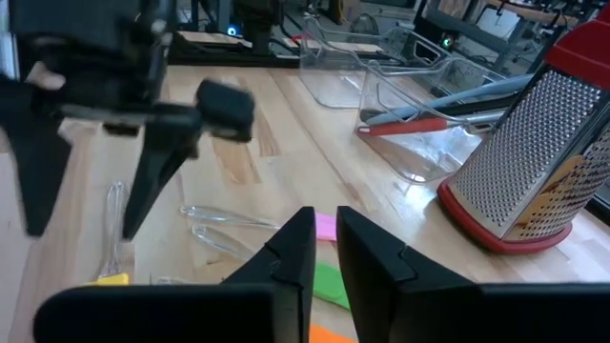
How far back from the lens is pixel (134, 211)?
Around 192 mm.
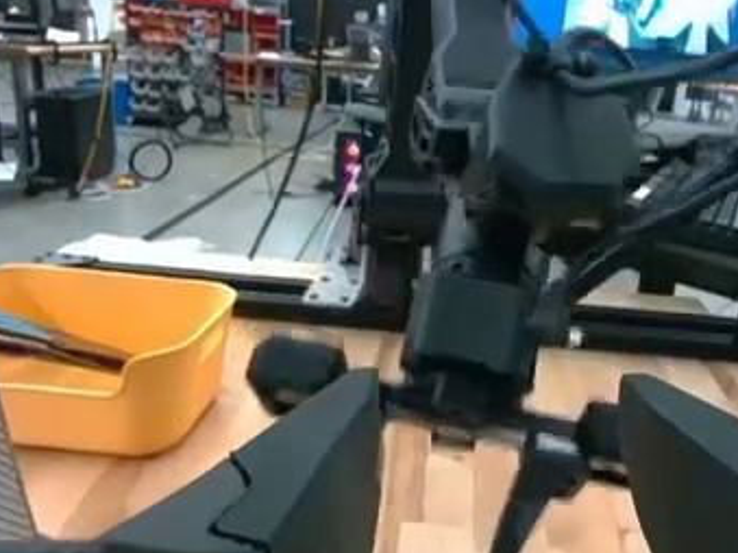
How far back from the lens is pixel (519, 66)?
Around 286 mm.
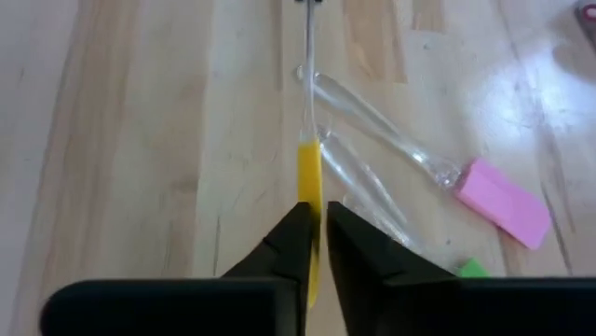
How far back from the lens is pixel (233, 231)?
Around 157 mm.
